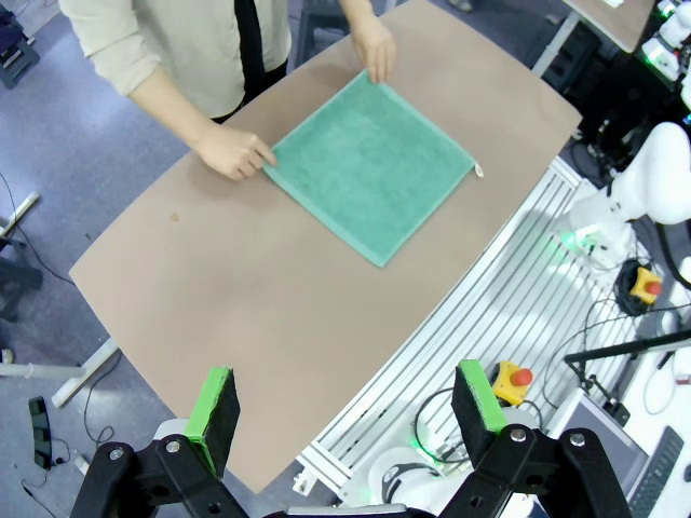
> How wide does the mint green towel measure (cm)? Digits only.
32.5
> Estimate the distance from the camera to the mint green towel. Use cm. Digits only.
79.0
